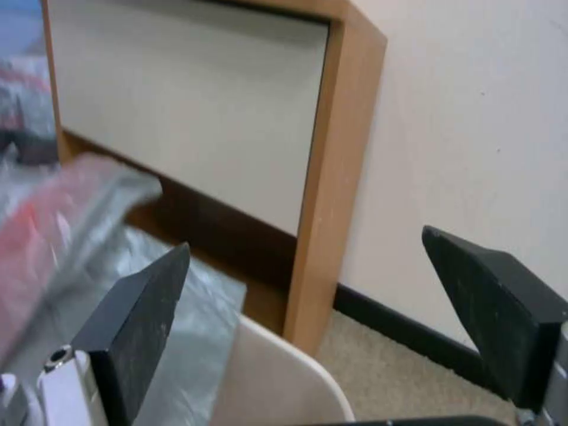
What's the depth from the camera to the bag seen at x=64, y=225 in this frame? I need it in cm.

16.4

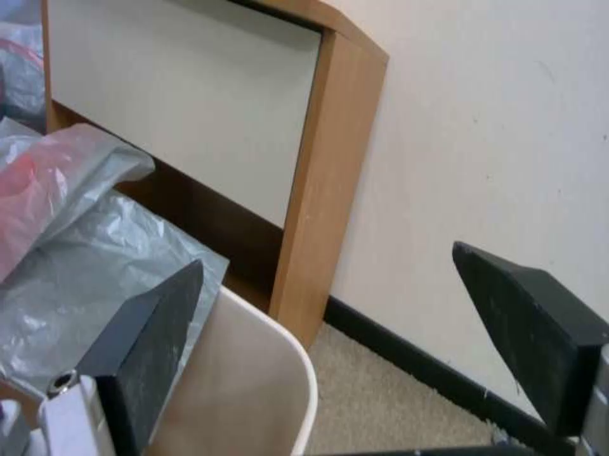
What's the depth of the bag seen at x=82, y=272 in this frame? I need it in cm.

20.3

